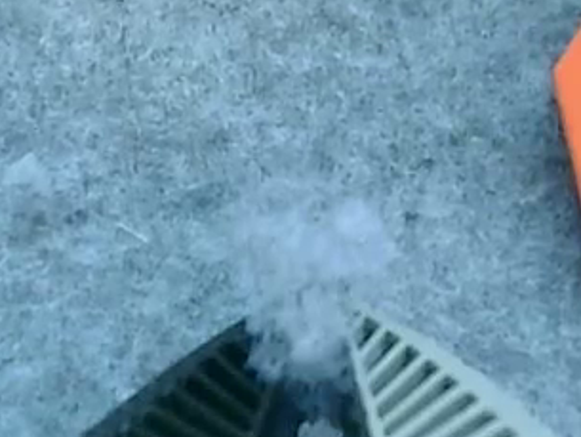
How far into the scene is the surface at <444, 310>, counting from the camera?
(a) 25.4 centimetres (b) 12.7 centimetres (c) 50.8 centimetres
(b) 12.7 centimetres
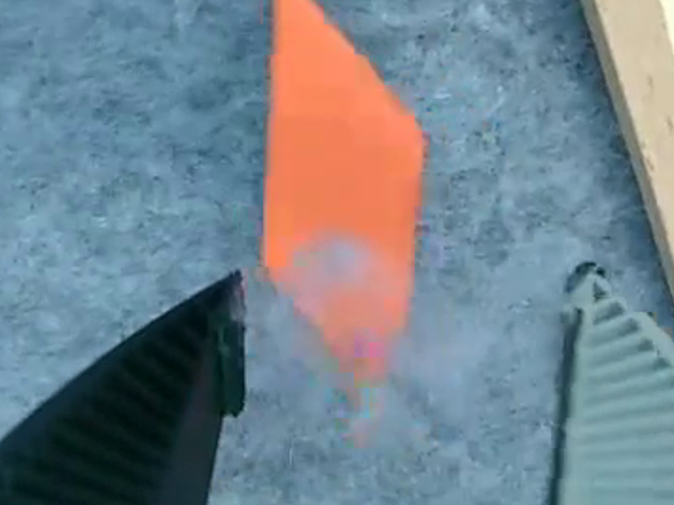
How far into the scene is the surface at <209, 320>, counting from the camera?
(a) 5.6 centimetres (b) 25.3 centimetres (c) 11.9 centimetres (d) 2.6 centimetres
(c) 11.9 centimetres
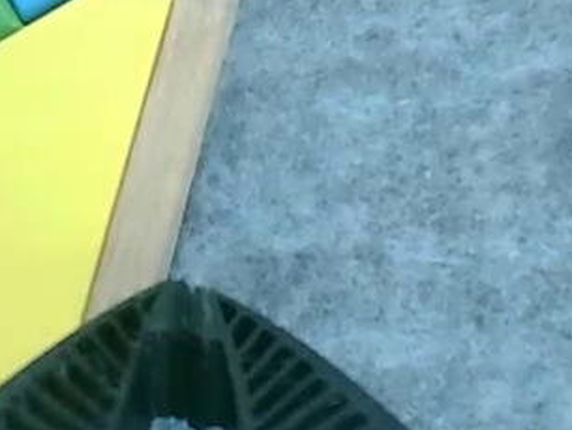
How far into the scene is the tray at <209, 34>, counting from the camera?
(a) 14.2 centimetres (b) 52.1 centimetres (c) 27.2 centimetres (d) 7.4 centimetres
(a) 14.2 centimetres
